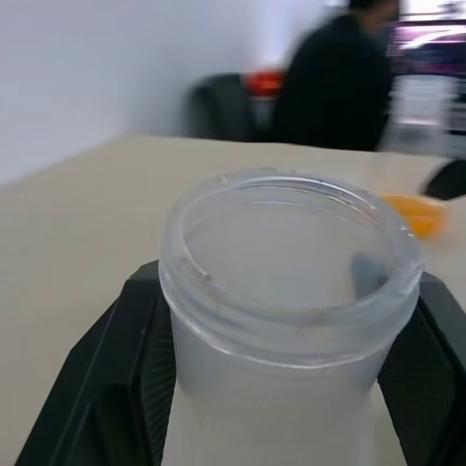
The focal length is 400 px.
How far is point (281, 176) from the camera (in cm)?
8.4
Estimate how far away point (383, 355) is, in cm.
6.8
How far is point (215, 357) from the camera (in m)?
0.06
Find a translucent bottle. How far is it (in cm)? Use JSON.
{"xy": [291, 361], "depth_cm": 5.9}
